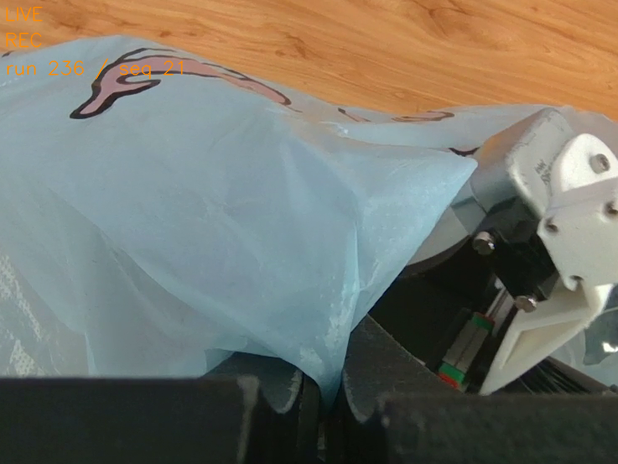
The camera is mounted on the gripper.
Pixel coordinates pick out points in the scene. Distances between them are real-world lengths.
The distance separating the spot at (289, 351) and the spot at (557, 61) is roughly 60 cm.
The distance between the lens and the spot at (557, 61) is 58 cm.
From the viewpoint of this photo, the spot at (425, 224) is 10 cm away.
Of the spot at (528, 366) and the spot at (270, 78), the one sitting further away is the spot at (270, 78).
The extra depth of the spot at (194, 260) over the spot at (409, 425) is 7 cm.
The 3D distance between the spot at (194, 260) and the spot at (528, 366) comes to 11 cm.
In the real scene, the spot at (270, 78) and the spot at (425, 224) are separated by 38 cm, point to point.
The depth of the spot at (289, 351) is 9 cm.
